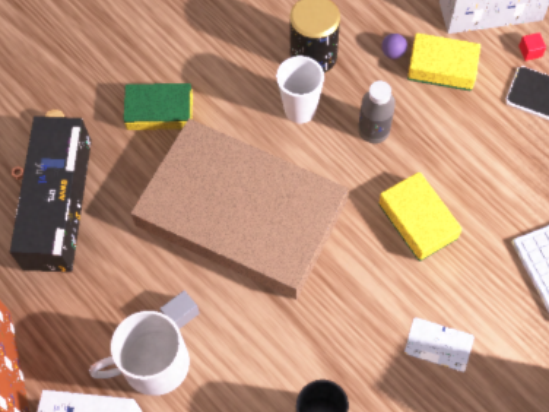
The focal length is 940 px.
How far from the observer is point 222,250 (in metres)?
1.296

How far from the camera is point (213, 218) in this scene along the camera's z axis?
4.319ft

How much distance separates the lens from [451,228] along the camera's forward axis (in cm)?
131.1

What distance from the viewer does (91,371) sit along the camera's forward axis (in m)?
1.210

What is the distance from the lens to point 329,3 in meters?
1.384

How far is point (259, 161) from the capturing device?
135.2 centimetres

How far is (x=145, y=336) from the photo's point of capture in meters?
1.290

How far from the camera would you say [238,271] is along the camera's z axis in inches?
51.95
